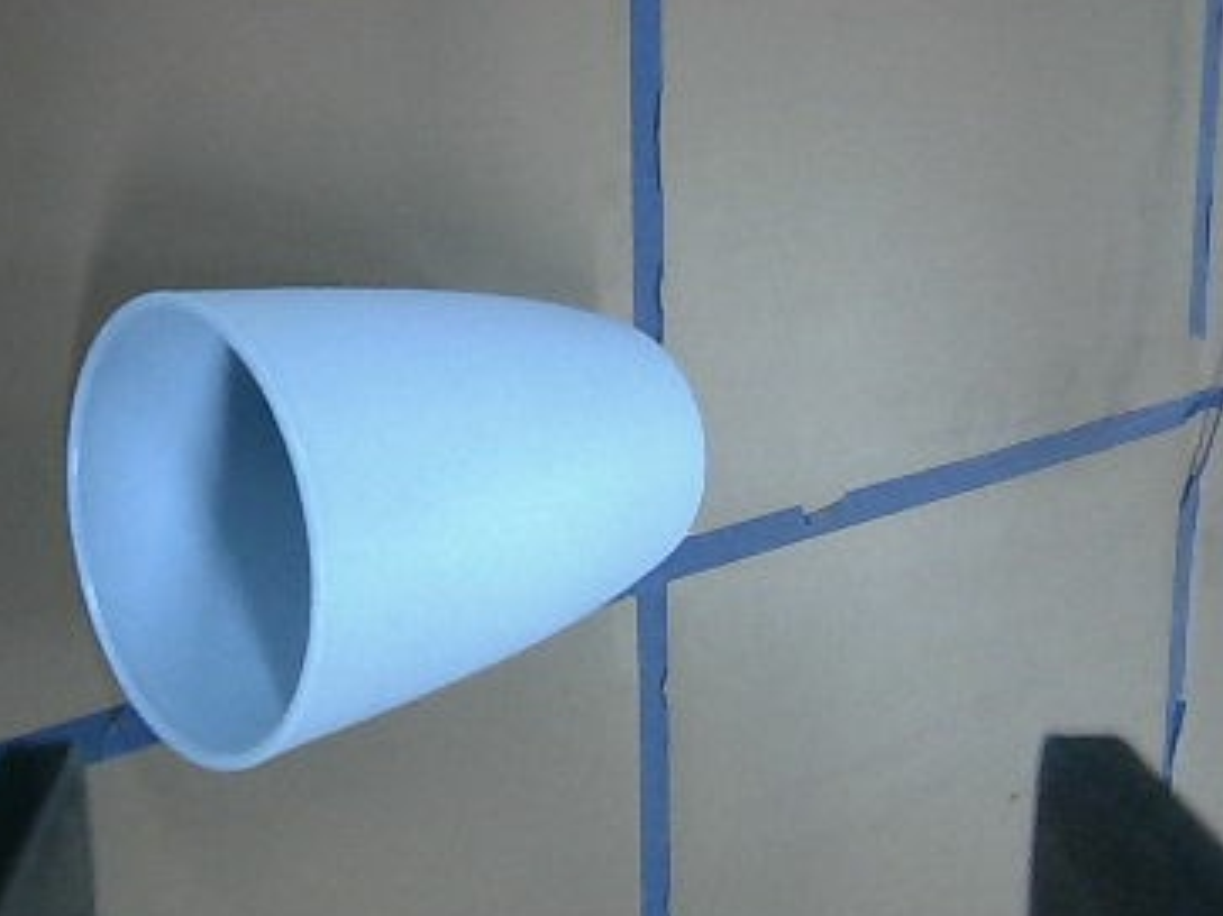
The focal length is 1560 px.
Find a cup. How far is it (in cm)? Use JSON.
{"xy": [345, 493], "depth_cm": 23.0}
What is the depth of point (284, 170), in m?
0.284
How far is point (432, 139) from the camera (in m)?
0.305
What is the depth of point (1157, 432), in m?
0.509
